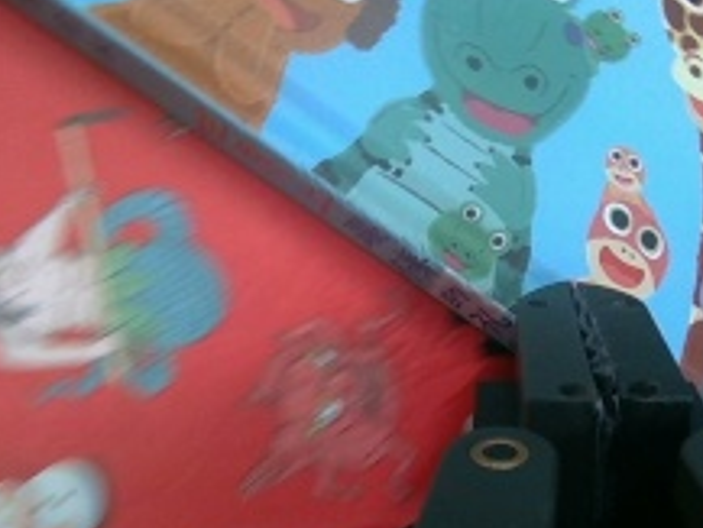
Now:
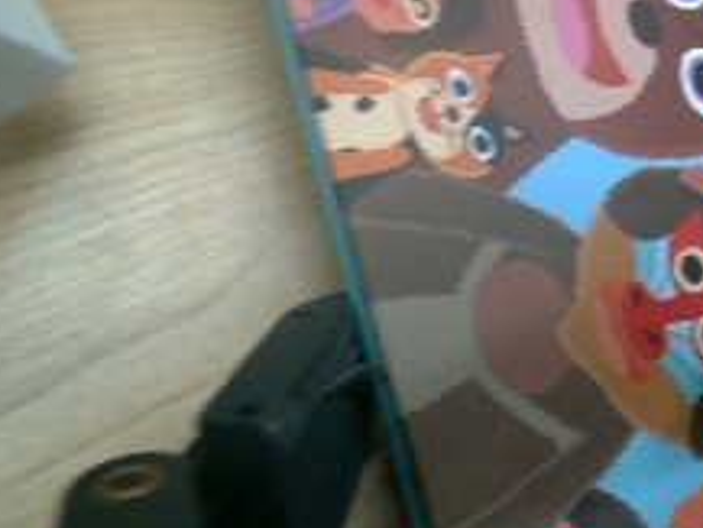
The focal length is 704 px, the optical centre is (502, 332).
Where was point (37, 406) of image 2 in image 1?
out of view
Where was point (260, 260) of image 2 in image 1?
out of view
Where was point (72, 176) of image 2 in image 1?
out of view
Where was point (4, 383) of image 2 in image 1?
out of view
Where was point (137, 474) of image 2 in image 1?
on the gripper
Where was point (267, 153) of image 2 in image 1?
out of view
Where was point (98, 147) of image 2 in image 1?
out of view
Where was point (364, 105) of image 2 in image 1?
out of view
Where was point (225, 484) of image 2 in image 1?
on the gripper
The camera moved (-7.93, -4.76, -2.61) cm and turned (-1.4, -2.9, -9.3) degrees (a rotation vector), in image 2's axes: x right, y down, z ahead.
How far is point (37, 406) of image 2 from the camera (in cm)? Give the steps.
Same point in image 1: out of view, so can't triangulate
Depth ≈ 9.2 cm
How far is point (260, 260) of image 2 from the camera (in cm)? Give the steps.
Same point in image 1: out of view, so can't triangulate
Depth ≈ 10.6 cm
